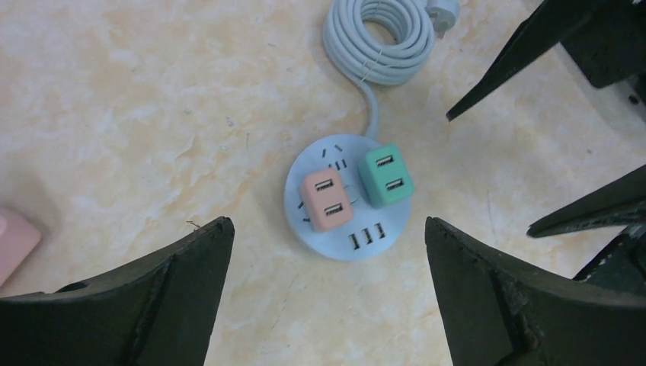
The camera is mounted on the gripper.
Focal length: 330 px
Q: Imagine a barrier running down the right edge of the frame. Which would be nearer to it sideways, the round white socket hub or the pink plug at pixel (19, 232)?
A: the round white socket hub
Q: A vertical line sweeps across the photo from left to right. Which does it reach last, the round white socket hub or the pink plug at pixel (19, 232)?
A: the round white socket hub
